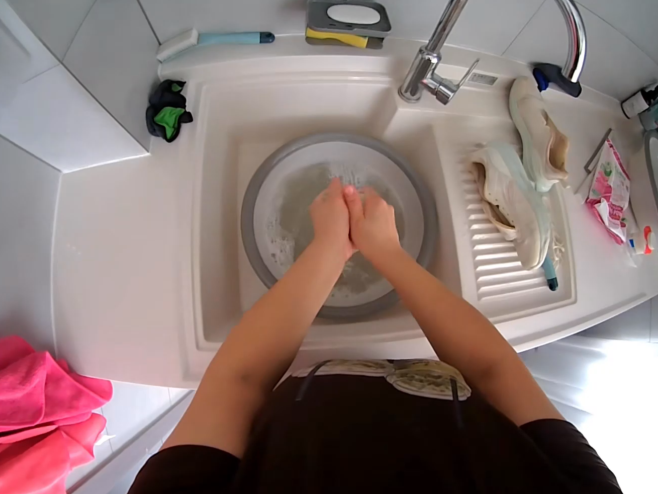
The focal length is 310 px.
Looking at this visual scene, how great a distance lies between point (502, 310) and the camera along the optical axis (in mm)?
533

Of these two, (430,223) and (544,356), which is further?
(544,356)

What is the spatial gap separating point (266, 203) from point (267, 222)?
41mm

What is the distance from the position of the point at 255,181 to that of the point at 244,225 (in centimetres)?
8.9

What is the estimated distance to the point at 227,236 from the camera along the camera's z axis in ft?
2.004

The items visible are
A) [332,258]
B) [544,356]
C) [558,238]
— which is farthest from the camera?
[544,356]

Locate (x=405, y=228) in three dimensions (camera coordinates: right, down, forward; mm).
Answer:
(167, -40, 660)

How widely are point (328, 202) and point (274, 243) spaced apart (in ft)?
0.743

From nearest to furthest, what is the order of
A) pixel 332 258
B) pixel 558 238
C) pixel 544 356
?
pixel 332 258, pixel 558 238, pixel 544 356

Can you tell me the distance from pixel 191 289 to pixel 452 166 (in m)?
0.529

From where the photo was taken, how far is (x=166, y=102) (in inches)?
17.59

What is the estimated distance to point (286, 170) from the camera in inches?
25.56

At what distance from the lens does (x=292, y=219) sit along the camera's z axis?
0.637 m

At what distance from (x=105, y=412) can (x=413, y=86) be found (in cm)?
97.6

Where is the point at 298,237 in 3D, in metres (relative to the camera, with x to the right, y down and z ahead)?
(-0.062, -0.019, 0.631)

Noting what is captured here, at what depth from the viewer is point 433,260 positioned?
0.582 m

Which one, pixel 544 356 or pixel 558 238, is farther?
pixel 544 356

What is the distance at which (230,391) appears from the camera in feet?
0.910

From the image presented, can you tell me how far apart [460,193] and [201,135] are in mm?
496

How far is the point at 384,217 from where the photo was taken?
0.428 meters

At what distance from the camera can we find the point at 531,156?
535 mm

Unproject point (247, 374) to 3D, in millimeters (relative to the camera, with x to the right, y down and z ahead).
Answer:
(-89, 140, 310)

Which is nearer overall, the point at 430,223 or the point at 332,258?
the point at 332,258
